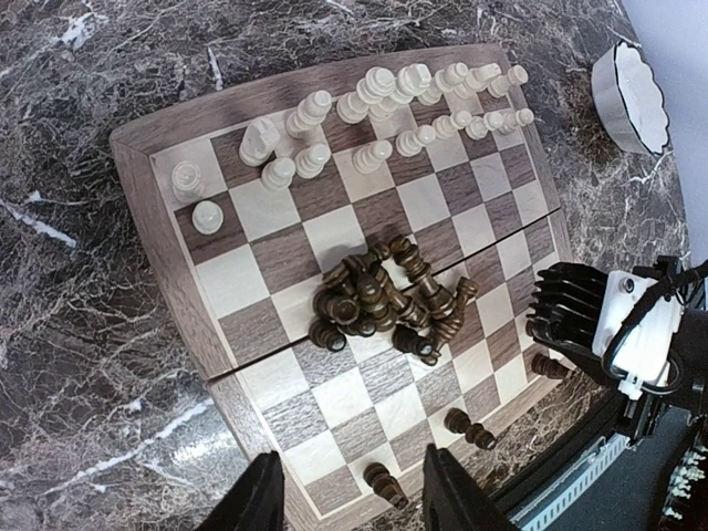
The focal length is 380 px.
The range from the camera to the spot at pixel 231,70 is 209 mm.
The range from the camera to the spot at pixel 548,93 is 305 mm.
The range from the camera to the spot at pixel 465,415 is 236 mm.
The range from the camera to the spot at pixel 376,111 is 205 mm.
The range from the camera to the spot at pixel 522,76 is 219 mm.
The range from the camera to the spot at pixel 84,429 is 183 mm.
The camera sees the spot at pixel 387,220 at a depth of 220 mm.
